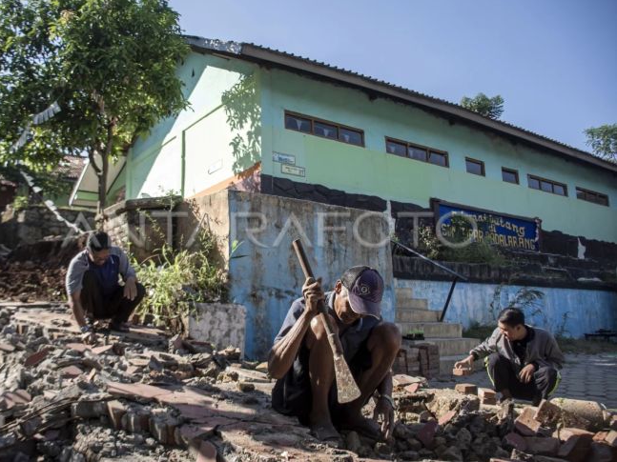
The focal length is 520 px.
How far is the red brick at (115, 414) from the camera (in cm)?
299.0
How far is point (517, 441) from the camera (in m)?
3.000
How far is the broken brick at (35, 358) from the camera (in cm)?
419.9
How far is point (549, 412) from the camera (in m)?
3.365
